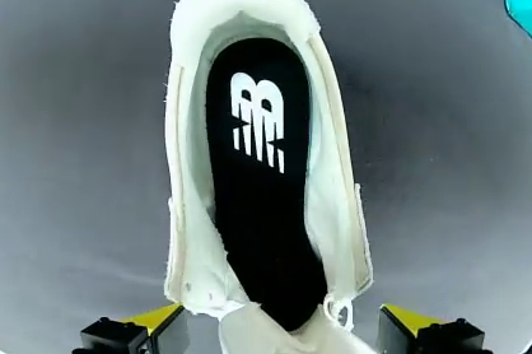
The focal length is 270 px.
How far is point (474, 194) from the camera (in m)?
0.227
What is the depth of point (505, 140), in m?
0.206
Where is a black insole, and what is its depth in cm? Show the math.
Location: (265, 180)
Opposite edges: (214, 189), (305, 181)
Size in pixels = sqrt((305 - 214)^2 + (189 - 181)^2) = 91 px
Actual size ≈ 5.7 cm
Depth = focal length * actual size / size in pixels = 270 * 5.7 / 91 = 16.9 cm
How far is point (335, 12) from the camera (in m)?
0.151
